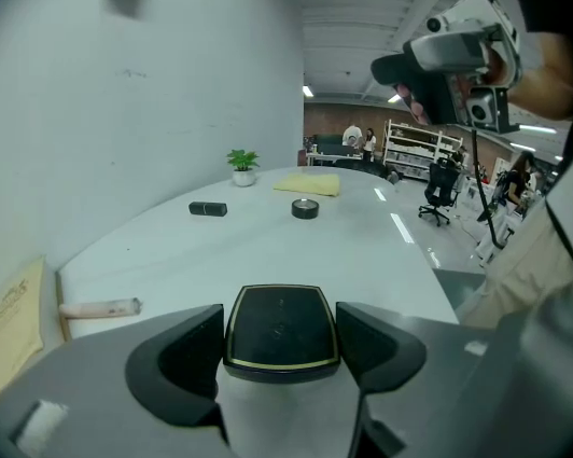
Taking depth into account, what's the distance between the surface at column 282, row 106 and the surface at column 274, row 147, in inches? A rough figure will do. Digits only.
15
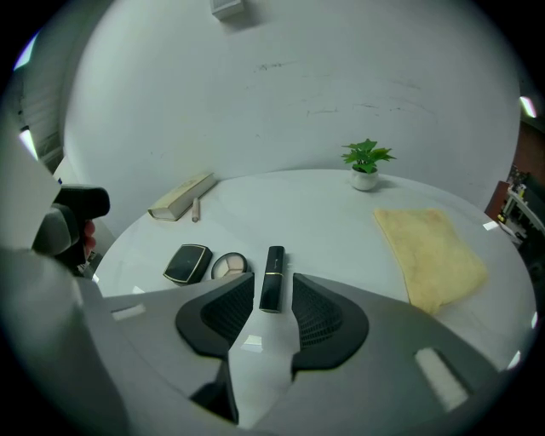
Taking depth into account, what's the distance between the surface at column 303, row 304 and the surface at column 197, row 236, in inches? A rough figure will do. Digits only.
9
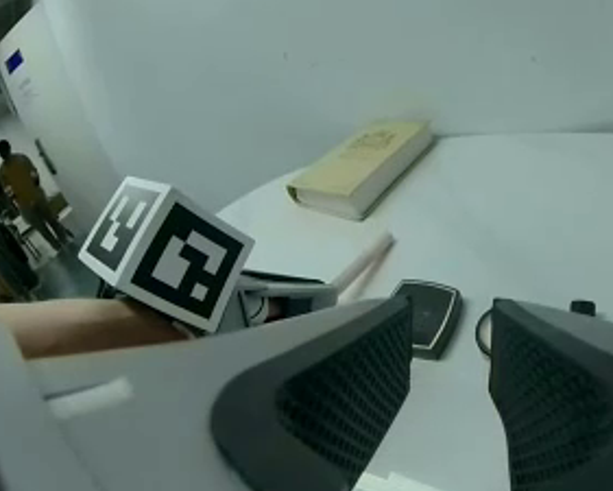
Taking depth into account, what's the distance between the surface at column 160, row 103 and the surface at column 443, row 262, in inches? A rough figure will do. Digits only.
51
